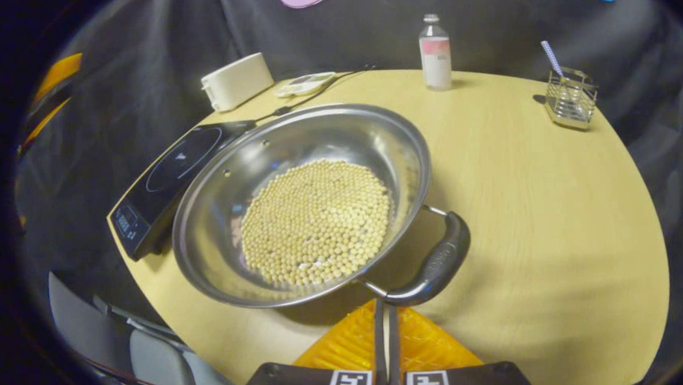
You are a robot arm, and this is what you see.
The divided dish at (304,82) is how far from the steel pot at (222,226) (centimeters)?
about 57.6 cm
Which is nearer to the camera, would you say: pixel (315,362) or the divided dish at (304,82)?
pixel (315,362)
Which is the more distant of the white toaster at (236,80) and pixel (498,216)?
the white toaster at (236,80)
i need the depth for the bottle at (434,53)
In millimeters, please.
about 394 mm
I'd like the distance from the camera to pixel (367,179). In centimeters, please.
about 27.9 cm
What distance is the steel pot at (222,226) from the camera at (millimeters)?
about 276 mm
